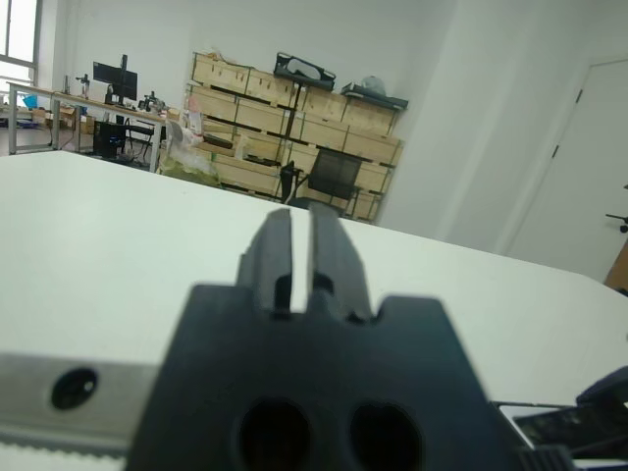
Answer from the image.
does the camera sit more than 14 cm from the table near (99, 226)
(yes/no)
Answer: yes
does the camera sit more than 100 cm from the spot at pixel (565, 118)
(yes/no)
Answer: yes
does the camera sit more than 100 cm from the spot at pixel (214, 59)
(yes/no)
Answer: yes
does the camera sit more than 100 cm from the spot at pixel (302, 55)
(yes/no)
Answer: yes
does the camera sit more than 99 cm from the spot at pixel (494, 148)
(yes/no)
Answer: yes
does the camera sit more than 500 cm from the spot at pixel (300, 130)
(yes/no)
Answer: no
